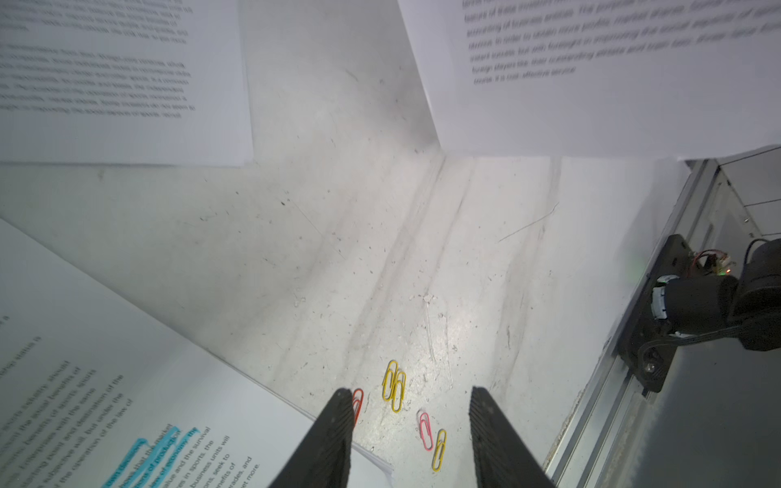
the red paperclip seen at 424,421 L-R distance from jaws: Right 1.6 cm.
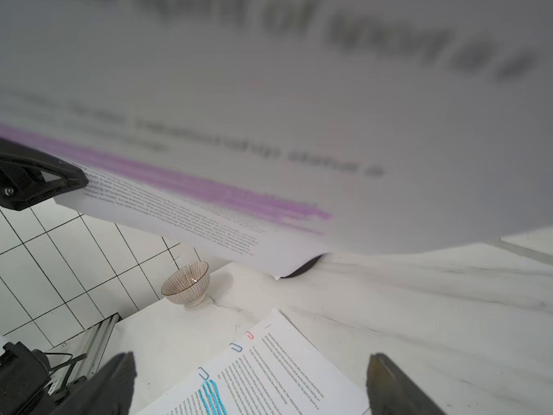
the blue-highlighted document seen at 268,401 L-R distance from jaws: Right 2.1 cm.
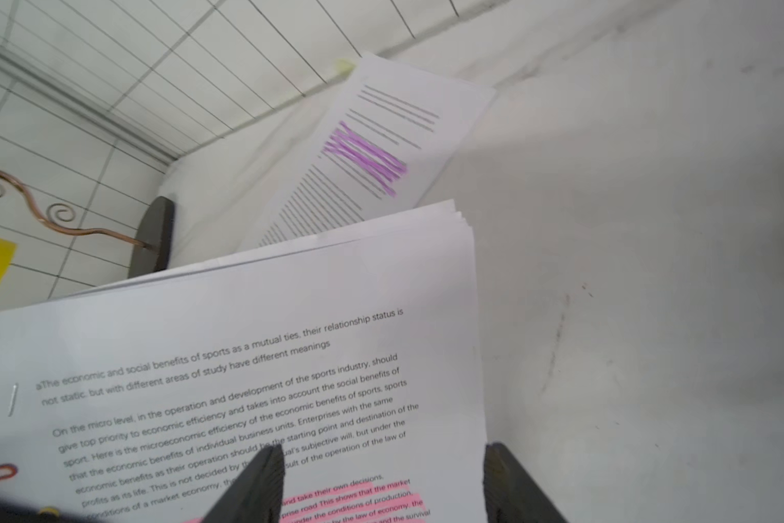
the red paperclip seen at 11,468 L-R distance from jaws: Left 15.1 cm.
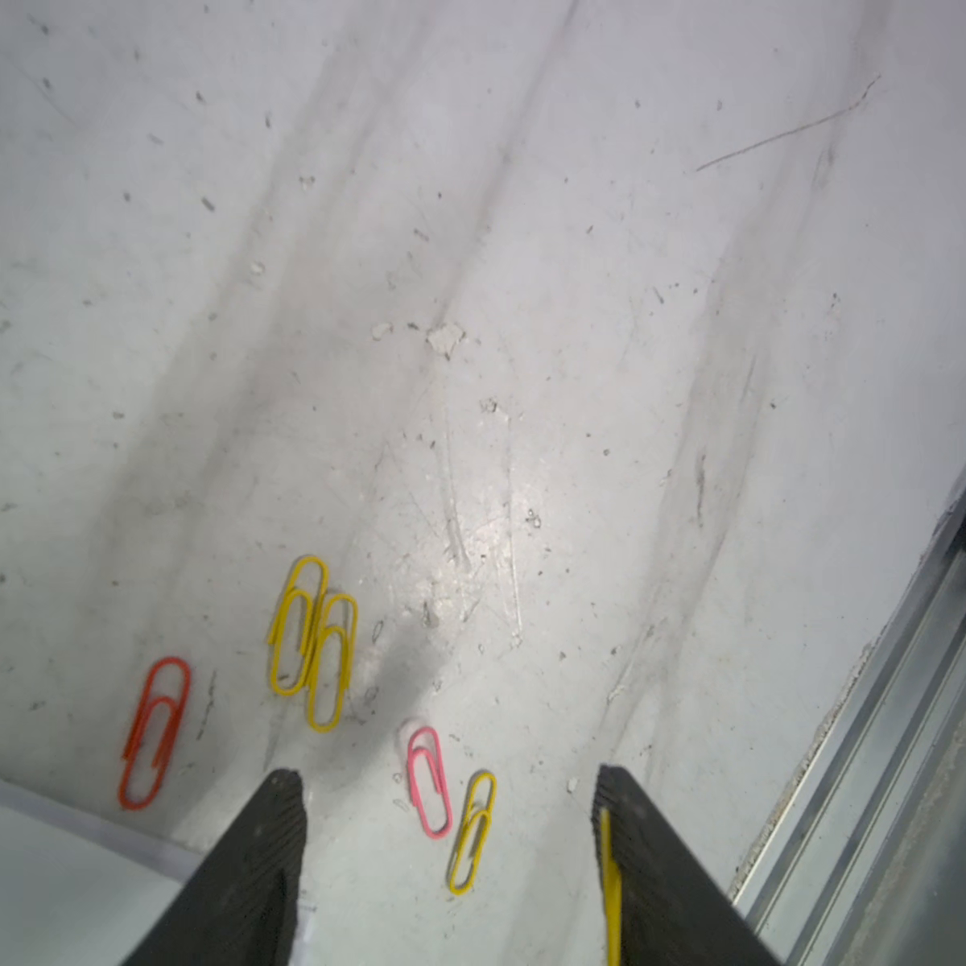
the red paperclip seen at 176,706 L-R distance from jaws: Left 5.1 cm.
